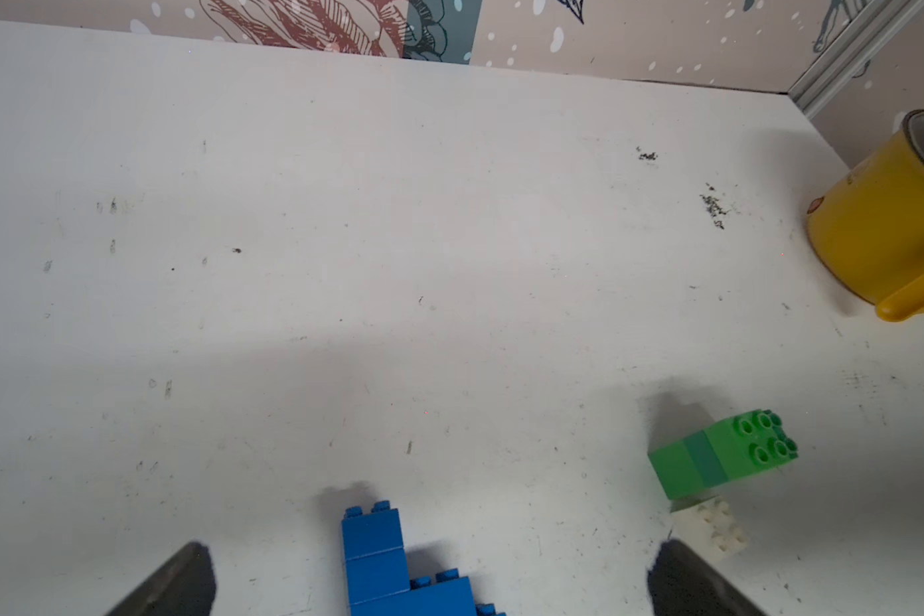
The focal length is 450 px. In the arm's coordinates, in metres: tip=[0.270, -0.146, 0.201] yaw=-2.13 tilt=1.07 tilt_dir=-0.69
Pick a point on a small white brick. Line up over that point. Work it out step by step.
Small white brick: pixel (710, 525)
Where the gripper would land: (359, 598)
Error right in the image ≈ 0.230 m
Error up in the image ≈ 0.040 m
Image right, in the arm's axes = (cos(yaw), sin(yaw)) = (cos(-2.13), sin(-2.13)) = (-0.531, -0.848)
Image up, in the arm's axes = (-sin(yaw), cos(yaw)) = (0.848, -0.531)
Move = error right * image right + error up * image up = 0.230 * (-0.531, -0.848) + 0.040 * (0.848, -0.531) = (-0.088, -0.216) m
New position = tip + move = (0.270, -0.146) + (-0.088, -0.216) = (0.182, -0.362) m
Length of the move = sqrt((-0.088)^2 + (-0.216)^2) = 0.233 m
Lined up before the move (within 0.02 m)? 0.233 >= 0.02, so no
